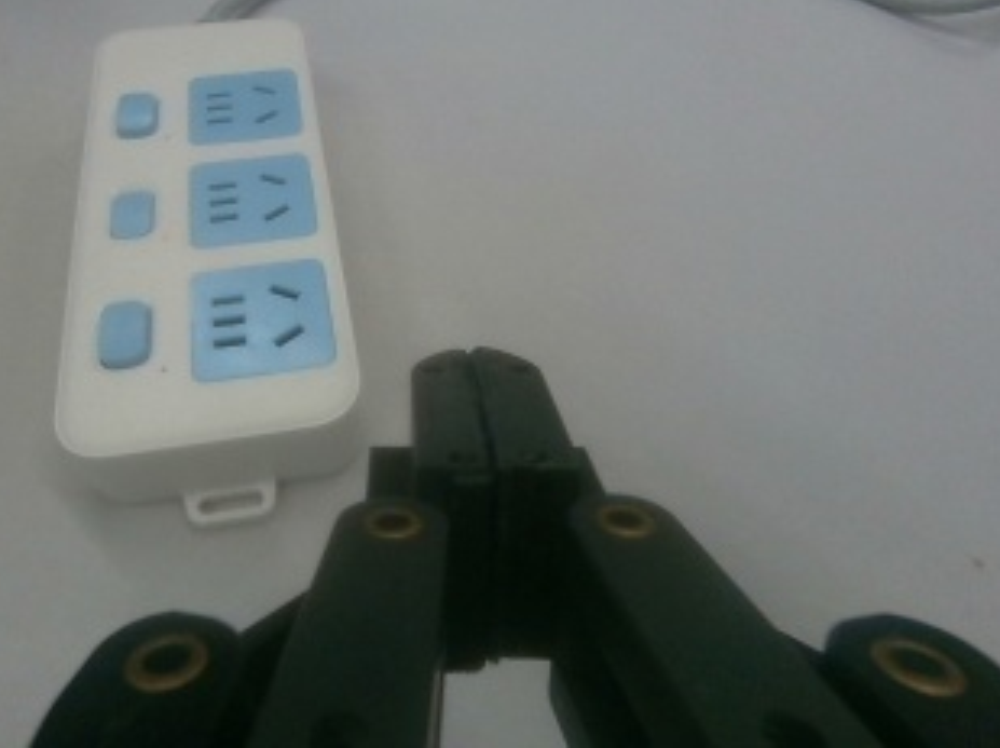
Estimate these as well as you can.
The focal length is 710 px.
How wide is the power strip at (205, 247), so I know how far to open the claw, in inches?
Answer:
around 2.8 inches
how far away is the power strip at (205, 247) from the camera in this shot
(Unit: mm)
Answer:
around 186 millimetres
